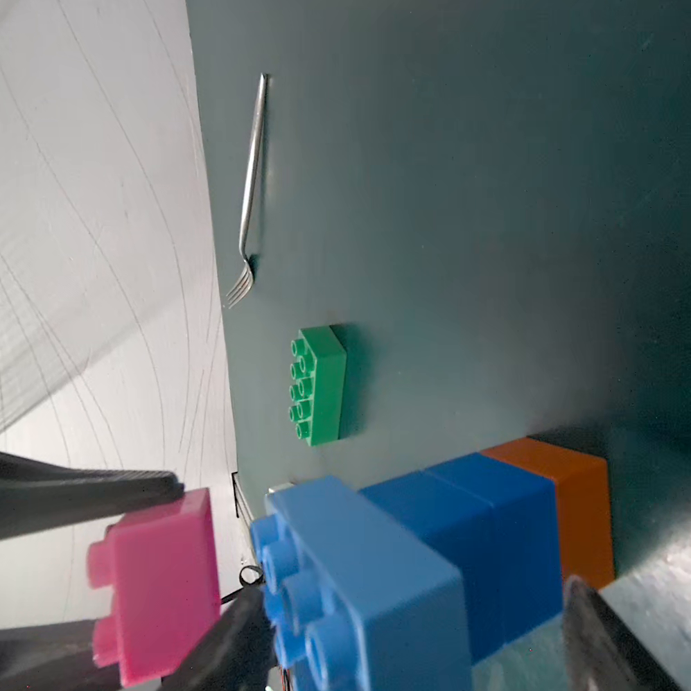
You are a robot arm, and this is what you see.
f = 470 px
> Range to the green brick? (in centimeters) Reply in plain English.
Its depth is about 27.2cm.
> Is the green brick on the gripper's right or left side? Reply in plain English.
The answer is left.
